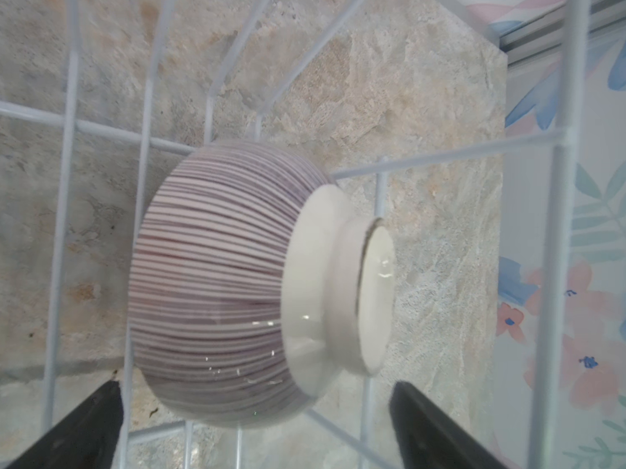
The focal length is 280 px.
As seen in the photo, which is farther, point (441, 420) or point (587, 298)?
point (587, 298)

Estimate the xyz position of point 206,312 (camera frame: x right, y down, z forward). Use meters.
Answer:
(-0.029, 0.020, 0.072)

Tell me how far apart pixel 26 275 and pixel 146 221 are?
6.7 centimetres

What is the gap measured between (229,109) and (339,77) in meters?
0.089

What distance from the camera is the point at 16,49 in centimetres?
8.9

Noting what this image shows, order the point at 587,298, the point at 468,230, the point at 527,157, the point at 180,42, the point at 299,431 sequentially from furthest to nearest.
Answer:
the point at 527,157, the point at 587,298, the point at 468,230, the point at 299,431, the point at 180,42

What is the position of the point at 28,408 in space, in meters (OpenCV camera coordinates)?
(-0.114, 0.066, 0.092)

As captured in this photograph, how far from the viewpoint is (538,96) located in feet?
1.319

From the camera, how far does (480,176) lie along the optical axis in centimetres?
32.9

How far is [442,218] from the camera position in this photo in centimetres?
28.5

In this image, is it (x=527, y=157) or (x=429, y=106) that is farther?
(x=527, y=157)

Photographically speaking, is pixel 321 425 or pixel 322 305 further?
pixel 321 425

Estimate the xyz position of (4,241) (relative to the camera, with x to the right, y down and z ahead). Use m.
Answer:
(-0.118, 0.002, 0.087)

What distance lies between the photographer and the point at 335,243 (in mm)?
88

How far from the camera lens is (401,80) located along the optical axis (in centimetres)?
24.4

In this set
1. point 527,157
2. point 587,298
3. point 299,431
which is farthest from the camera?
point 527,157

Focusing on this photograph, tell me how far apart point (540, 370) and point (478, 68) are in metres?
0.313

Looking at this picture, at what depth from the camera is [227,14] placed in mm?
147

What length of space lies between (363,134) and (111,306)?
0.190 metres

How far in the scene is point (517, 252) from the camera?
413 millimetres

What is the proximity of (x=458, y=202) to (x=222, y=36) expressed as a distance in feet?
0.819

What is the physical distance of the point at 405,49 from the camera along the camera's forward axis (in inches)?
9.73

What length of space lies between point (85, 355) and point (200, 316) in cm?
8.1
